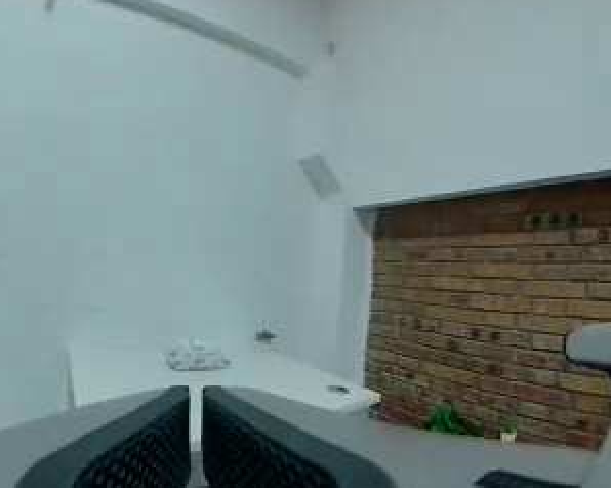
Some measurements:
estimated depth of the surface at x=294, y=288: 142.6cm
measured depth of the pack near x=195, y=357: 85.1cm
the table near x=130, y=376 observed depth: 68.1cm
